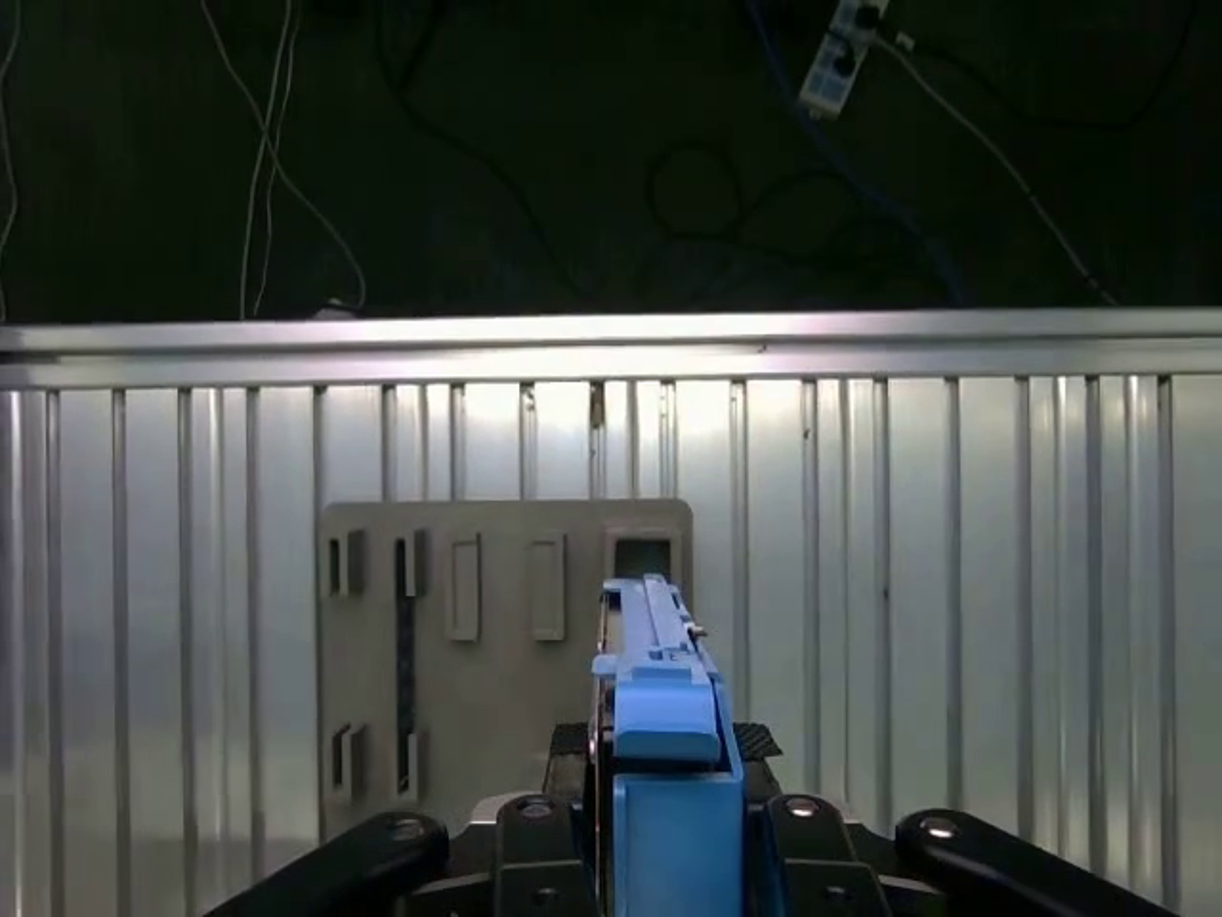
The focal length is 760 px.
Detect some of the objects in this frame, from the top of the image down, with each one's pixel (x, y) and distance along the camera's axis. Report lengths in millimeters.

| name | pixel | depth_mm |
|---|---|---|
| black cable | [923, 48] | 1266 |
| black cable | [398, 83] | 1286 |
| white power strip | [823, 92] | 1267 |
| black cable | [842, 253] | 1269 |
| blue cable | [948, 270] | 1266 |
| gray plastic plate | [455, 639] | 414 |

